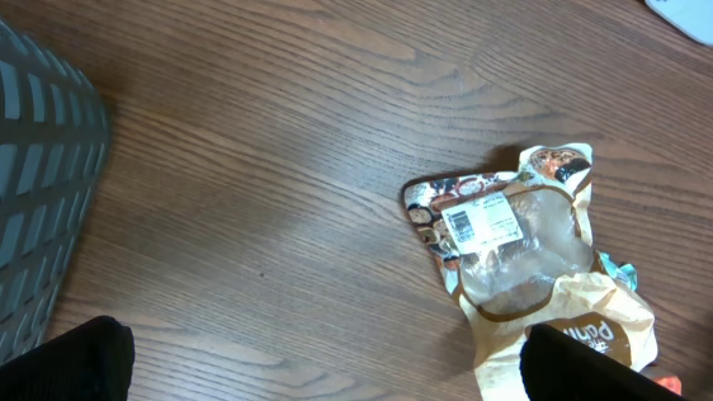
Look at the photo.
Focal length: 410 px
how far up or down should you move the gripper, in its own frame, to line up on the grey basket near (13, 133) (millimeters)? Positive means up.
23
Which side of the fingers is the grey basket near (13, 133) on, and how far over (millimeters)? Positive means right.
-124
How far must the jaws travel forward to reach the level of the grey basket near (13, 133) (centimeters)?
8.7
